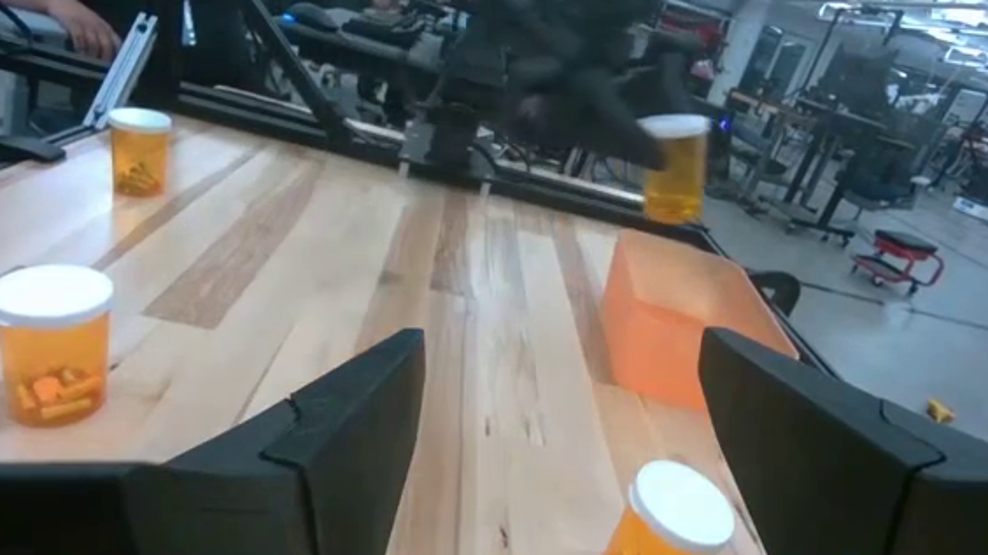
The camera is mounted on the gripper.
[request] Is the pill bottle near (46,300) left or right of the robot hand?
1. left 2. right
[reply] 1
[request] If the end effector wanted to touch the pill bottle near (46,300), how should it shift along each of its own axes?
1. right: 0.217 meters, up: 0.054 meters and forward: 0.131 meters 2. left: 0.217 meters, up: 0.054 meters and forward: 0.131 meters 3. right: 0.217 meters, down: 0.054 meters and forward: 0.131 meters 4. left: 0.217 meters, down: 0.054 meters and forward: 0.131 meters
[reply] 4
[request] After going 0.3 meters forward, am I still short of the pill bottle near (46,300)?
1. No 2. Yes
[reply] 1
